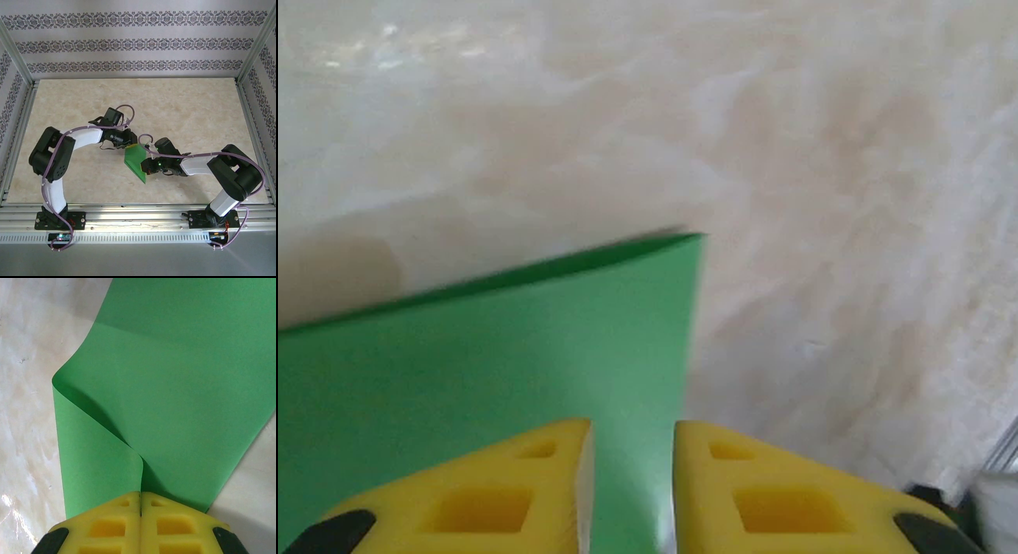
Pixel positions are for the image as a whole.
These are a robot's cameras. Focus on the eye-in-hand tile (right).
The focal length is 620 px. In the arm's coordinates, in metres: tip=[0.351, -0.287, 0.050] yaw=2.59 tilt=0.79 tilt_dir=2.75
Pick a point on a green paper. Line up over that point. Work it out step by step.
Green paper: at (421, 384)
Spot straight below the gripper: (516, 368)
Offset right in the picture ≈ -0.018 m
Offset up in the picture ≈ 0.004 m
Picture right, in the arm's axes = (cos(yaw), sin(yaw)) = (cos(2.59), sin(2.59)) = (-0.852, 0.524)
Picture up, in the arm's axes = (-sin(yaw), cos(yaw)) = (-0.524, -0.852)
Move = offset right × picture right + offset up × picture up = -0.018 × (-0.852, 0.524) + 0.004 × (-0.524, -0.852) = (0.013, -0.013) m
Target = tip + move = (0.351, -0.287) + (0.013, -0.013) = (0.364, -0.300) m
Distance to move = √(0.013² + (-0.013)²) = 0.018 m
Lined up already (within 0.02 m)? 0.018 < 0.02, so yes
